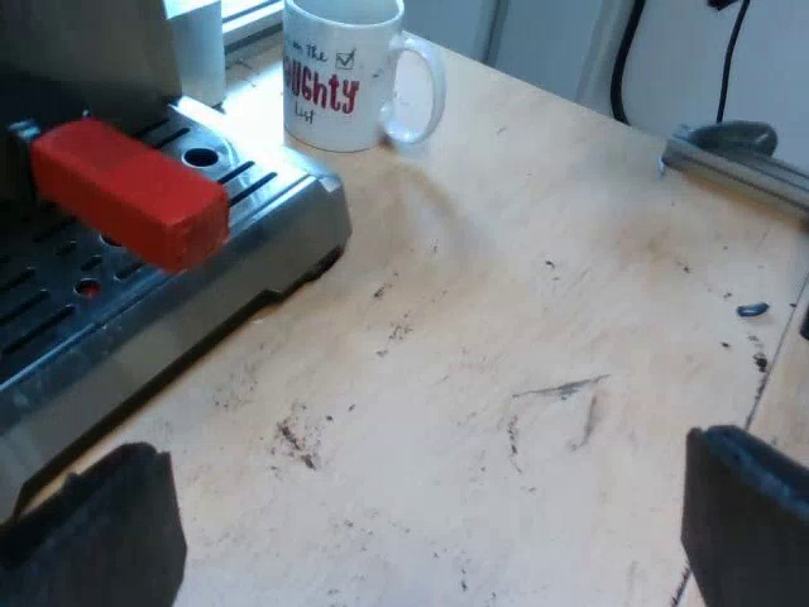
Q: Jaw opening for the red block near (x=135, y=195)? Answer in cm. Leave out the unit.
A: 2.4
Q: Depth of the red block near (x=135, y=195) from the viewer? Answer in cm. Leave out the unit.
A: 17.8
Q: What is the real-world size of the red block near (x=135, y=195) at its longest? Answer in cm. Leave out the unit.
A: 5.0
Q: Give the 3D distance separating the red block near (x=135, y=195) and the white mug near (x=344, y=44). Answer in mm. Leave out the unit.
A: 359
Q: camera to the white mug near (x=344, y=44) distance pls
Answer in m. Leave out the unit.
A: 0.502
